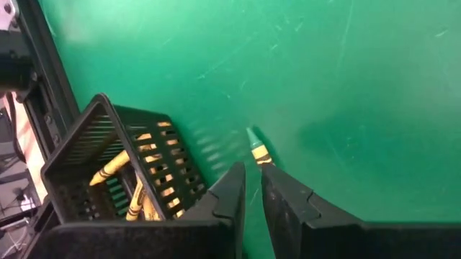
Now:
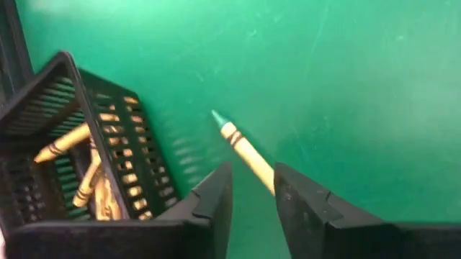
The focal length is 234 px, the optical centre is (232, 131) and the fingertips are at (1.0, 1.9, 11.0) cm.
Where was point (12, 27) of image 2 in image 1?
[54, 63]
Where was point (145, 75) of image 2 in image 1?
[174, 97]
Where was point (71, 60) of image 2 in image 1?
[107, 100]
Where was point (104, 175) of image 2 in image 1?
[146, 191]
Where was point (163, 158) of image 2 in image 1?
[200, 175]
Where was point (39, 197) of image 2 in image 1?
[98, 216]
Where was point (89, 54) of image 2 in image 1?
[122, 81]
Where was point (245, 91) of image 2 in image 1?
[272, 105]
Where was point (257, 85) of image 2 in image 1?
[284, 98]
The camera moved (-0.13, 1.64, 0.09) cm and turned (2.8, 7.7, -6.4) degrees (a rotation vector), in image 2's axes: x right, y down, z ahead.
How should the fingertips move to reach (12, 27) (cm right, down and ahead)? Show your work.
In image 1: (54, 63)
Lens distortion: small
Corrected for the turn = (54, 63) rotated by (-2.8, -7.7, 6.4) degrees = (12, 45)
Disparity in y = 45 - 27 = 18 px
Pixels from centre = 45 - 131 = -86 px
Depth = (focal length × move down - pixels from centre × move ahead) / disparity = (234 × 1.64 - (-86) × 0.09) / 18 = (383.76 - (-7.74)) / 18 = 391.5 / 18 = 21.8 cm
Right of the camera ≈ -20.7 cm
Down from the camera ≈ -9.8 cm
Offset = (right, down, depth) - fingertips = (-20.7, -9.8, 21.8) - (1.0, 1.9, 11.0) = (-21.7, -11.7, 10.8) cm
Between the fingers? no
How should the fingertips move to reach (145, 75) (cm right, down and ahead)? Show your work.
In image 1: (174, 97)
Lens distortion: small
Corrected for the turn = (174, 97) rotated by (-2.8, -7.7, 6.4) degrees = (144, 99)
Disparity in y = 99 - 75 = 24 px
Pixels from centre = 99 - 131 = -32 px
Depth = (focal length × move down - pixels from centre × move ahead) / disparity = (234 × 1.64 - (-32) × 0.09) / 24 = (383.76 - (-2.88)) / 24 = 386.64 / 24 = 16.1 cm
Right of the camera = (x - centre x) × depth / focal length = (145 - 232) × 16.1 / 234 = -6.0 cm
Down from the camera = (y - centre y) × depth / focal length = (75 - 131) × 16.1 / 234 = -3.9 cm
Offset = (right, down, depth) - fingertips = (-6.0, -3.9, 16.1) - (1.0, 1.9, 11.0) = (-7.0, -5.8, 5.1) cm
Between the fingers? no
